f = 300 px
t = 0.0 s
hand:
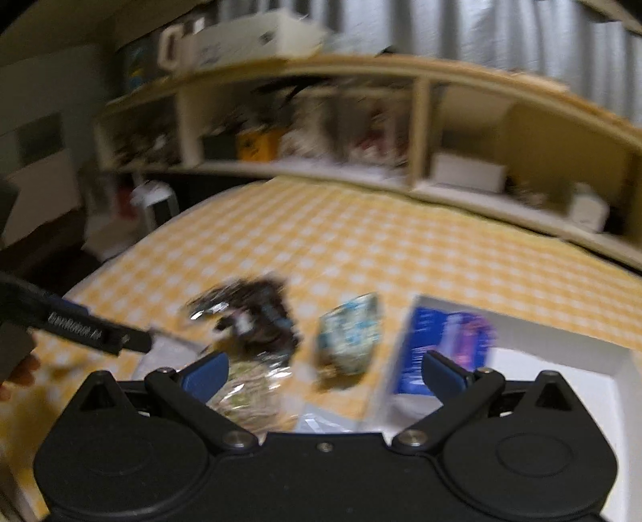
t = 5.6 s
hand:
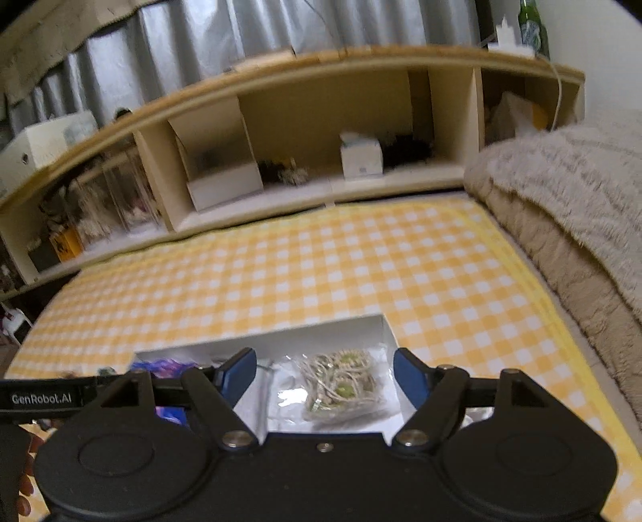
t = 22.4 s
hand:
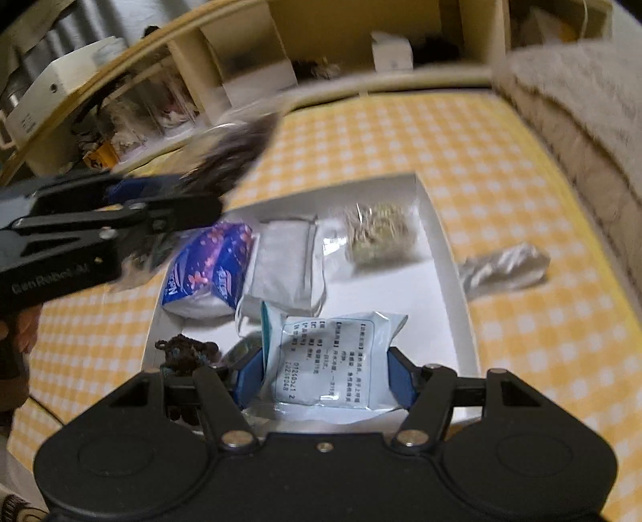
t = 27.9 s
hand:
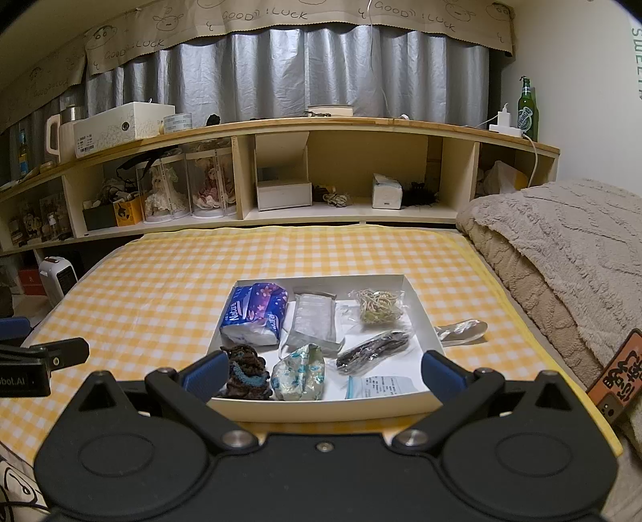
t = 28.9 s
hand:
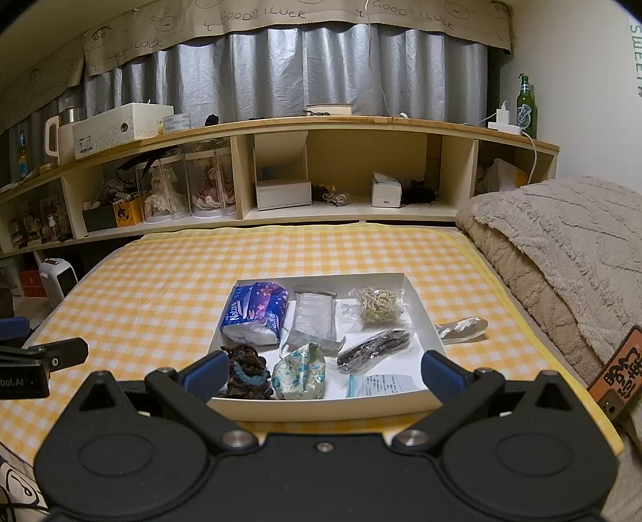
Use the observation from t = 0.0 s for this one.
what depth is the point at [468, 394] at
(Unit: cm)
About 7.2 centimeters
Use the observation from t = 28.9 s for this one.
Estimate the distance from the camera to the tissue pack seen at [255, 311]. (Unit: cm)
About 47.2 centimeters
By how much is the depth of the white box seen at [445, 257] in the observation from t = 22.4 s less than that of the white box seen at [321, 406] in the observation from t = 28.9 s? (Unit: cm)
4.6 centimeters
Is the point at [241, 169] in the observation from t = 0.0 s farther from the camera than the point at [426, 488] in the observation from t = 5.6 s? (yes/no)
Yes
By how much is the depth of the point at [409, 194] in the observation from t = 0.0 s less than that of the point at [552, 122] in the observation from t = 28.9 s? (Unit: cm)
10.7 centimeters
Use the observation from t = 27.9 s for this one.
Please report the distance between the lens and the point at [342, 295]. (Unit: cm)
About 56.0 centimeters
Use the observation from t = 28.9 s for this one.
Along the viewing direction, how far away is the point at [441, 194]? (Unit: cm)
About 103.6 centimeters
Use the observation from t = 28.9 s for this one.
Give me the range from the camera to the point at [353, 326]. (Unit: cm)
About 49.7 centimeters
